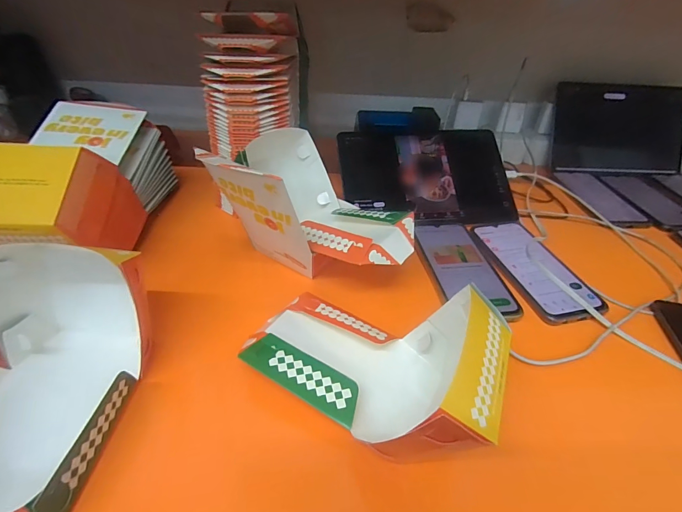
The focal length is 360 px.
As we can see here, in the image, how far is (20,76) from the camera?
0.668 meters

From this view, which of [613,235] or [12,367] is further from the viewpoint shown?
[613,235]

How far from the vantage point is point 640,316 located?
1.328 ft

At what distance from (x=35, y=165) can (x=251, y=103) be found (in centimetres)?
22.4

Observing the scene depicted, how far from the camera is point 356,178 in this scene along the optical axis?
52.4cm

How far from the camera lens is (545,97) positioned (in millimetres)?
668

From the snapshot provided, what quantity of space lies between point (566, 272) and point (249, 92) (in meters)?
0.432

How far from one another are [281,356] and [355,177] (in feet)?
0.989

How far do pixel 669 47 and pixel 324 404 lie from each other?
883 millimetres

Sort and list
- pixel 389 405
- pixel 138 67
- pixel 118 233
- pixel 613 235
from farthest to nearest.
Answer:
pixel 138 67
pixel 613 235
pixel 118 233
pixel 389 405

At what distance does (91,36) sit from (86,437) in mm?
743

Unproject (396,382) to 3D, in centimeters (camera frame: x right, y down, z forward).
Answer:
(4.8, 11.1, 31.9)

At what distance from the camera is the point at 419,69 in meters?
0.674

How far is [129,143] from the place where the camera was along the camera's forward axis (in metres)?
0.432

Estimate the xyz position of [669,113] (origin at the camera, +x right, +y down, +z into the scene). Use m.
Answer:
(0.589, -0.255, 0.655)

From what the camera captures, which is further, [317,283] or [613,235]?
[613,235]

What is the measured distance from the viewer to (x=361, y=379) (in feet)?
1.046

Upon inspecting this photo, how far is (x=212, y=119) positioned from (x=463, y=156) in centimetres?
36.1

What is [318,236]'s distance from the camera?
0.390 m

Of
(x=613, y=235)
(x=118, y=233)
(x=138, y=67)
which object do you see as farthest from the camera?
(x=138, y=67)

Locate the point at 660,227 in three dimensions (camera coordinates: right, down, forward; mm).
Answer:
(465, -41, 531)

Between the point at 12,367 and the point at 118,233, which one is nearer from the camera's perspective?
the point at 12,367

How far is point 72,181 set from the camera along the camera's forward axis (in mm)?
347
